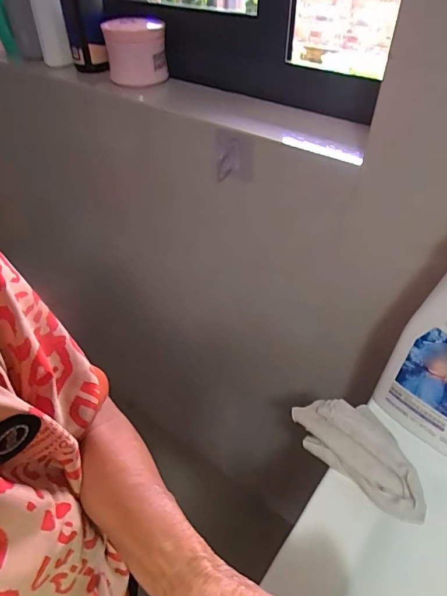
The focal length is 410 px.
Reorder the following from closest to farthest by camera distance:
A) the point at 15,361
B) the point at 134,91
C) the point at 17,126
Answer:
the point at 15,361, the point at 134,91, the point at 17,126

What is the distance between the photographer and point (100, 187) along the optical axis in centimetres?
87.3

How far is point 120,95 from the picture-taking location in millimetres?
721

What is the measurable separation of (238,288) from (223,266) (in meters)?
0.06

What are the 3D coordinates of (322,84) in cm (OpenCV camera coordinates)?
(13.9, -30.1, 58.2)

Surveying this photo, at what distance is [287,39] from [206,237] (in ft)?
1.12

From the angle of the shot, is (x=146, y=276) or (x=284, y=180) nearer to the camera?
(x=284, y=180)

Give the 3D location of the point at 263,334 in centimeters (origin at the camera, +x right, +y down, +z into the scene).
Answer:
(8.3, 7.6, 84.6)

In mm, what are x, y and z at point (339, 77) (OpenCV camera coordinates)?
(157, -300, 564)

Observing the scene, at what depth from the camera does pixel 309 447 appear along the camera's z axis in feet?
1.53

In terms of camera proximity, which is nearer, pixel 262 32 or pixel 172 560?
pixel 172 560

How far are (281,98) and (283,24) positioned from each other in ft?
0.33

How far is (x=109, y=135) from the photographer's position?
0.78 meters

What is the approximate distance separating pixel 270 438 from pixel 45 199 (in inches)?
29.65

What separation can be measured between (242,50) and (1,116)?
22.40 inches

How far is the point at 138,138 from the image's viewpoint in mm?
742

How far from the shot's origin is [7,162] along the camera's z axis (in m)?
0.94

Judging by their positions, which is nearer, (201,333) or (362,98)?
(362,98)

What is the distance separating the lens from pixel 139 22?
2.239 ft

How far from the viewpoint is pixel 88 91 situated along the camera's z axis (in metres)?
0.77

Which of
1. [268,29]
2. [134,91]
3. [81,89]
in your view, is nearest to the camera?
[268,29]

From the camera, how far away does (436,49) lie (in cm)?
37.6

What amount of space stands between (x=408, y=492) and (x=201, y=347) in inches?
23.60
